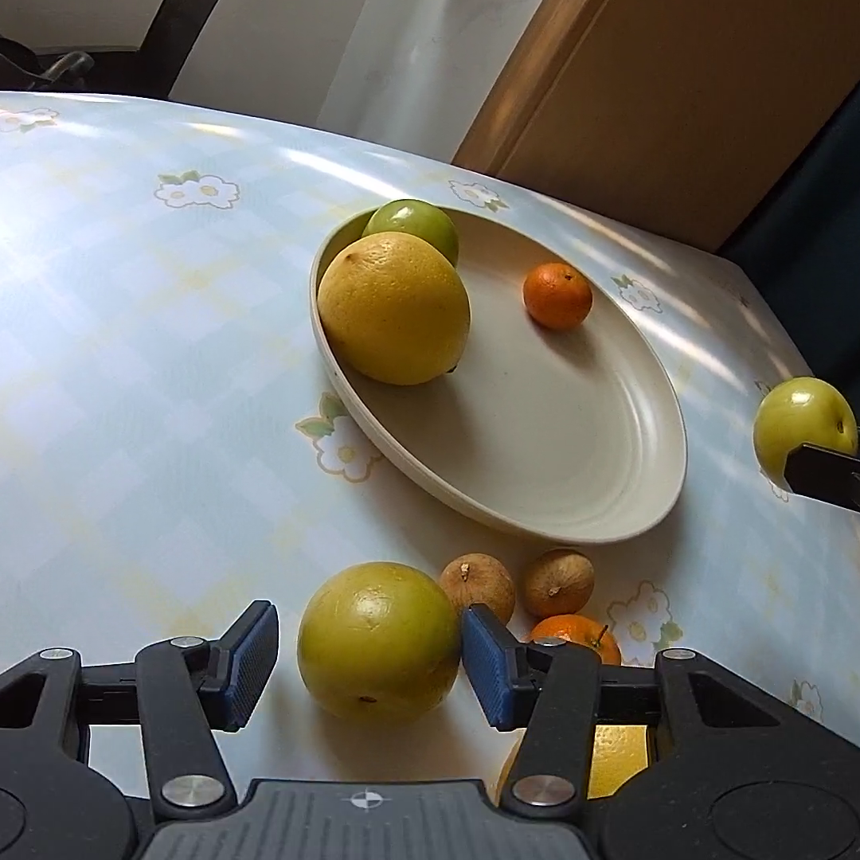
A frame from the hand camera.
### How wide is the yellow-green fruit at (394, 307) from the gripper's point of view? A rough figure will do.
0.05 meters

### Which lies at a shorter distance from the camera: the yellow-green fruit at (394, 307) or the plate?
The yellow-green fruit

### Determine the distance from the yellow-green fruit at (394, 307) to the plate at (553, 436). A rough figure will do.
0.11 meters

